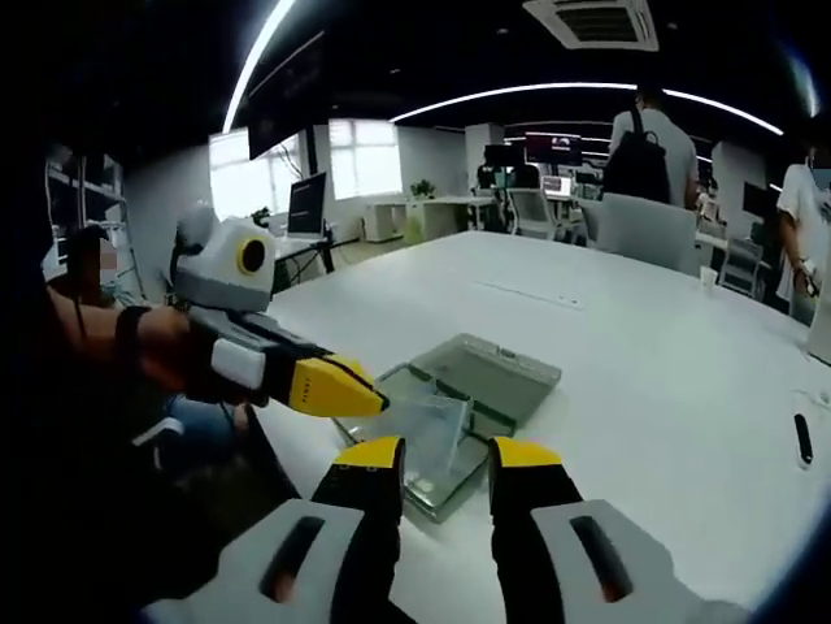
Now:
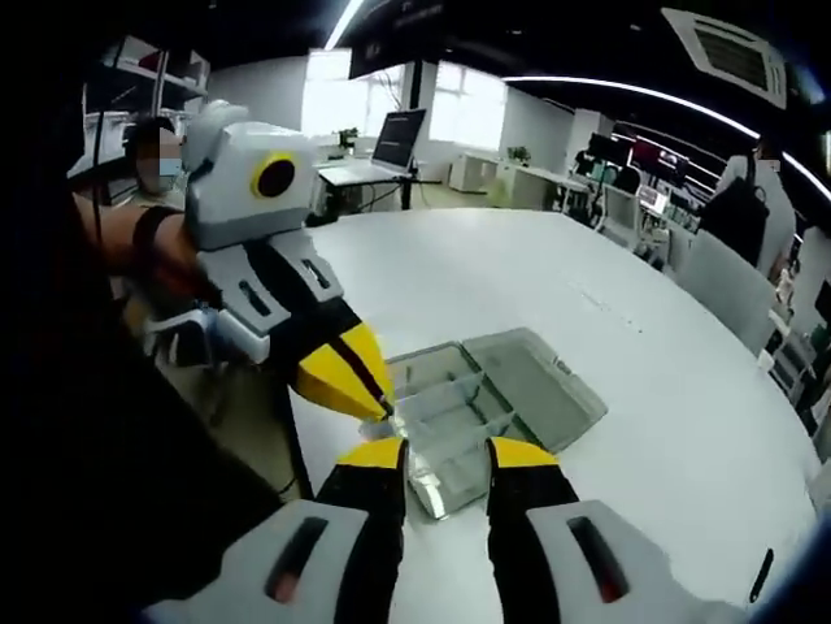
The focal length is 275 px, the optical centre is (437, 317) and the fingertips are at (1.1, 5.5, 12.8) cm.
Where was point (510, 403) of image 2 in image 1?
[466, 394]
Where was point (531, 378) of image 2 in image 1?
[480, 371]
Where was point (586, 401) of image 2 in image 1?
[537, 372]
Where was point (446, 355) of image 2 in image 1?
[398, 376]
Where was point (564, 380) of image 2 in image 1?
[511, 363]
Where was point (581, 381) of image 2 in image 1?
[527, 358]
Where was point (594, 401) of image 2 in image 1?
[545, 369]
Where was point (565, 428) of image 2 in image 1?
[526, 400]
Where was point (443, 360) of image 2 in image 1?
[398, 381]
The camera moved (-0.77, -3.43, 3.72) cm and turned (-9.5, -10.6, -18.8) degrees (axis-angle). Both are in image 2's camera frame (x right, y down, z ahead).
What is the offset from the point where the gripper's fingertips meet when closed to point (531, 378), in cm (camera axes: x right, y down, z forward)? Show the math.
Same point in image 1: (480, 371)
Lens distortion: too large to triangulate
Estimated depth ≈ 31.3 cm
Right of the camera ≈ 11.4 cm
Down from the camera ≈ 7.5 cm
Offset = (right, down, depth) - fingertips = (11.4, 7.5, 31.3) - (1.1, 5.5, 12.8) = (10.3, 2.0, 18.5) cm
Would closing now pinch that exact spot? no
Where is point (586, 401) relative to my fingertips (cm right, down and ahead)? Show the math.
Same point in image 1: (537, 372)
Lens distortion: too large to triangulate
Estimated depth ≈ 28.2 cm
Right of the camera ≈ 17.7 cm
Down from the camera ≈ 10.0 cm
Offset = (right, down, depth) - fingertips = (17.7, 10.0, 28.2) - (1.1, 5.5, 12.8) = (16.6, 4.5, 15.4) cm
Would closing now pinch that exact spot? no
